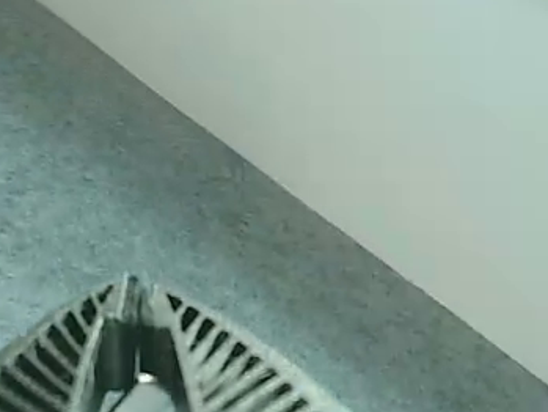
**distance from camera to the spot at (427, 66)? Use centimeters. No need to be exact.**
57 cm.

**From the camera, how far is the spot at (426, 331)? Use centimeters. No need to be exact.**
61 cm.

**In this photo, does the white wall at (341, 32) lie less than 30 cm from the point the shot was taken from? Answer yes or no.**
No.

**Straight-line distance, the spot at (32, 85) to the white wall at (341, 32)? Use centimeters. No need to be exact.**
28 cm.

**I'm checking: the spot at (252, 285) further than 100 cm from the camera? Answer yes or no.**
No.

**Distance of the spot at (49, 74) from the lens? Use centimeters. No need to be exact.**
64 cm.

